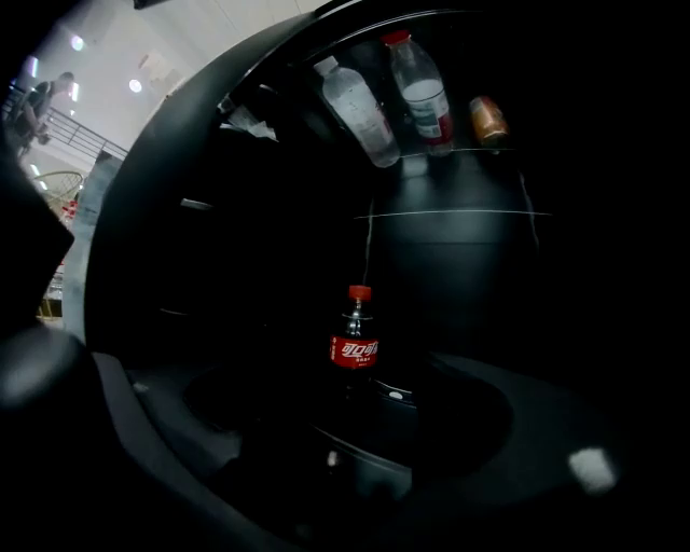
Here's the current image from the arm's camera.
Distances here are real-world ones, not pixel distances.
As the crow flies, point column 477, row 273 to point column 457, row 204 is 0.116 m.
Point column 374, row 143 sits 0.234 m from the camera.
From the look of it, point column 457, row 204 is 0.224 m from the camera.
